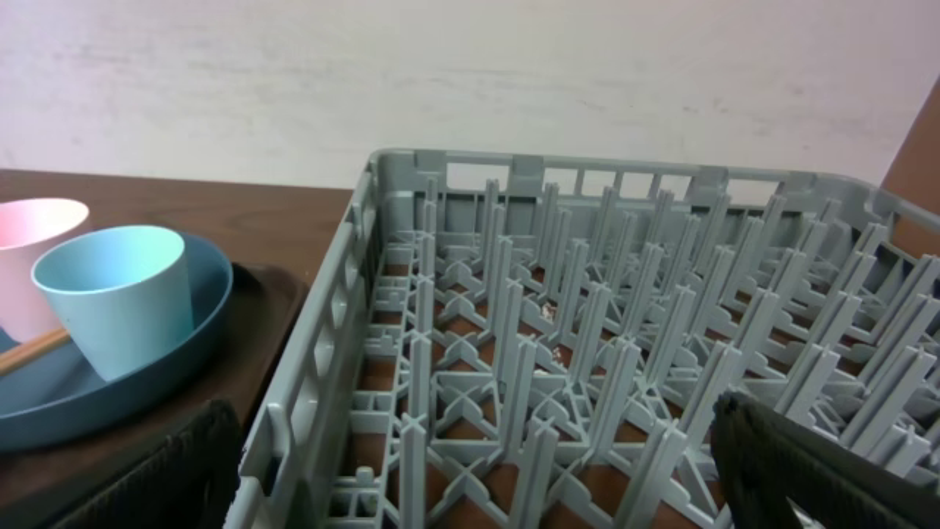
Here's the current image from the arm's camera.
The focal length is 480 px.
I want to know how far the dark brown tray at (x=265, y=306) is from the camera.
Around 39.4 centimeters.
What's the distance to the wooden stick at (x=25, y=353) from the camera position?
Around 27.5 centimeters.
